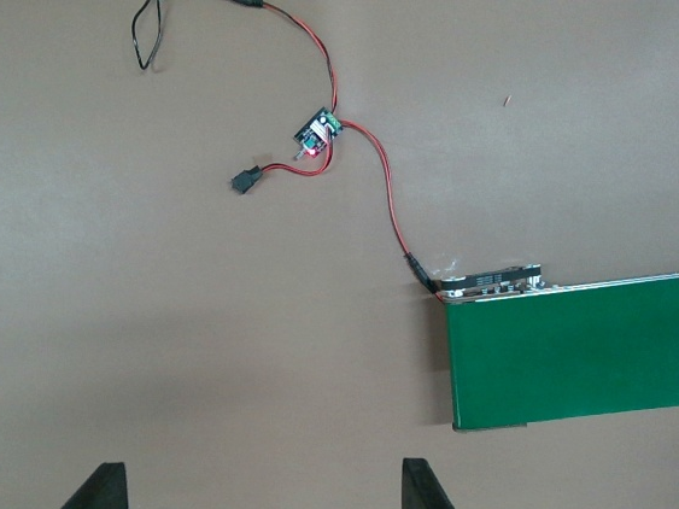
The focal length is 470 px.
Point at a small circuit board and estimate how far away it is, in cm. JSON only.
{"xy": [315, 135], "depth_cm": 54.9}
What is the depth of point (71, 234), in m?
0.582
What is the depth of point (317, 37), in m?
0.542
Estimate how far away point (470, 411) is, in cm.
53.2
